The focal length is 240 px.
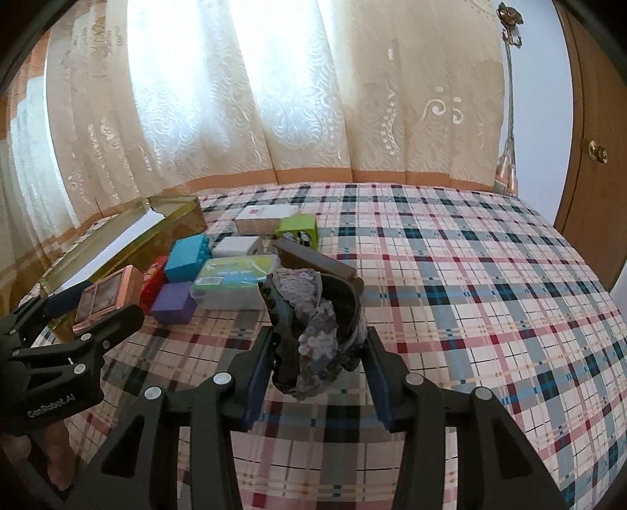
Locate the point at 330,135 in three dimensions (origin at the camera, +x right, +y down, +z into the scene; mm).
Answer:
(25, -235, 376)

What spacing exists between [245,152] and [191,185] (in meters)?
0.17

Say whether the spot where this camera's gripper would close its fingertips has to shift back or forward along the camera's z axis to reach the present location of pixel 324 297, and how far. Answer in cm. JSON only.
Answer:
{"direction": "back", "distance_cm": 1.9}

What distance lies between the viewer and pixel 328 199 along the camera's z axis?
0.38 metres

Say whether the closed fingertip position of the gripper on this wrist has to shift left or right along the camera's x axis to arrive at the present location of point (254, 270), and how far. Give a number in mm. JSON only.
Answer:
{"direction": "left", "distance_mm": 55}

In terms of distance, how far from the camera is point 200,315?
0.661 ft

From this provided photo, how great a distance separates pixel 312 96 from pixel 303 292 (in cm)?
36.8

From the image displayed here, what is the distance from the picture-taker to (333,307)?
4.18 inches

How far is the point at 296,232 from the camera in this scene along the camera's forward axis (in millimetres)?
250

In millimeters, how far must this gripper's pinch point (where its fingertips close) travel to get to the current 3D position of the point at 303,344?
37

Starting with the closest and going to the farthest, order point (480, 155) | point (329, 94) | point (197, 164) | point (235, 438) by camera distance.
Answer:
point (235, 438), point (329, 94), point (480, 155), point (197, 164)

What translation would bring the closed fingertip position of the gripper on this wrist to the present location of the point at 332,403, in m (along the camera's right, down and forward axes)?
(0.009, 0.046, 0.005)

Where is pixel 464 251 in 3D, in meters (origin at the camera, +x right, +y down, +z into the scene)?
(0.174, -0.022, 0.244)

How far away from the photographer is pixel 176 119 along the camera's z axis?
37.4 cm

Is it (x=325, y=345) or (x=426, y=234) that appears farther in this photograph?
(x=426, y=234)

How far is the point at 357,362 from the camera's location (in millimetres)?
103

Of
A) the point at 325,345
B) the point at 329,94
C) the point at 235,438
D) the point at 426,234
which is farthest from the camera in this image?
the point at 329,94

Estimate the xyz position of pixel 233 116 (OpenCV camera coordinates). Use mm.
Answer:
(-150, -277, 353)

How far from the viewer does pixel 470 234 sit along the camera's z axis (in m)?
0.27

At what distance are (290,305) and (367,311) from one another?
0.330 feet

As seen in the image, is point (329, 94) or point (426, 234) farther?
point (329, 94)

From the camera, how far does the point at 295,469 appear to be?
0.10m

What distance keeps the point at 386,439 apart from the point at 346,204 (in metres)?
0.32

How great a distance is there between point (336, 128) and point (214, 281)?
0.33 metres

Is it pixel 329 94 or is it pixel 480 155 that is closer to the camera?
pixel 329 94

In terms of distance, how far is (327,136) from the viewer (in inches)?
14.83

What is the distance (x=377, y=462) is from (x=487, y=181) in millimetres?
515
